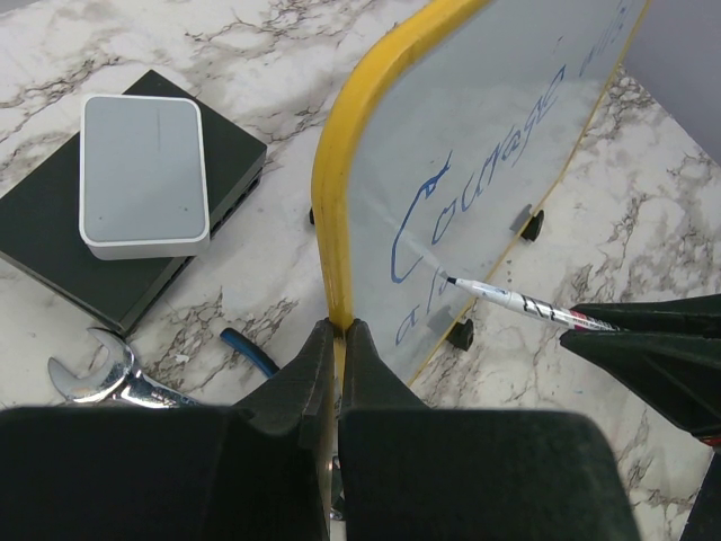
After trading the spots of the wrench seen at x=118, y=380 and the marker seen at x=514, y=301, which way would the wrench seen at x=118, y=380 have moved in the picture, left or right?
right
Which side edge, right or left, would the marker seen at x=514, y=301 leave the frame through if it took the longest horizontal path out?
left
